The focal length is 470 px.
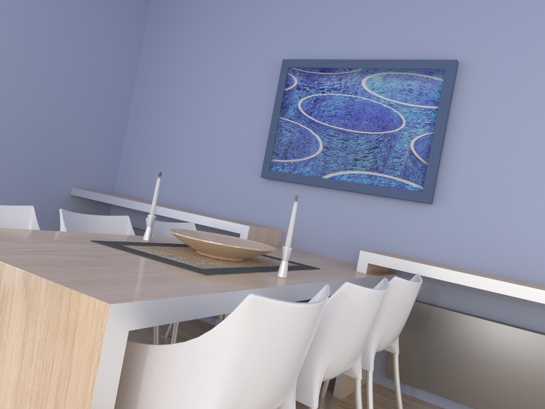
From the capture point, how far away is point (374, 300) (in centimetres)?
165

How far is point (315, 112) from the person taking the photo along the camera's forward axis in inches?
132

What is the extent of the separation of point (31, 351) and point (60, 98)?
3.12 meters

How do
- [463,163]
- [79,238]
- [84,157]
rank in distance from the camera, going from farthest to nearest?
[84,157] → [463,163] → [79,238]

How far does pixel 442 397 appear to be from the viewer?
9.29ft

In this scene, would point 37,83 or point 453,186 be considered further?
point 37,83

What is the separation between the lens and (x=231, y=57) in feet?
12.7

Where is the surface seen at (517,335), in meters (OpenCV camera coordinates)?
(1.35, 0.72, 2.60)

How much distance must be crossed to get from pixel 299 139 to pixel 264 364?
2.46 m

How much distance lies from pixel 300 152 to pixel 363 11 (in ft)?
3.54

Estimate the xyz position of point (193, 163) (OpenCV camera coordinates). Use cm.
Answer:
(-66, -34, 396)

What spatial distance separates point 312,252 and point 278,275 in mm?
1475

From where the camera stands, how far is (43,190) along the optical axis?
149 inches

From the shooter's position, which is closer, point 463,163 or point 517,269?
point 517,269

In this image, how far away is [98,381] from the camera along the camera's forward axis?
102cm

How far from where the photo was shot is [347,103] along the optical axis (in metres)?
3.25

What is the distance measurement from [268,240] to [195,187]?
3.10ft

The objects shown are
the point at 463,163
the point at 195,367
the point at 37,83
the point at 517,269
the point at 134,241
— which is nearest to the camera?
the point at 195,367

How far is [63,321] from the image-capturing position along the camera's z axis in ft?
3.54

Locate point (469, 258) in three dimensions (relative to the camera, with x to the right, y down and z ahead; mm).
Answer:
(1180, 324, 2833)

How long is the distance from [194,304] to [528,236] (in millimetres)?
2198

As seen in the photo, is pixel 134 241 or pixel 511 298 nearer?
pixel 134 241

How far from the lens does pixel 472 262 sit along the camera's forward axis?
282 cm
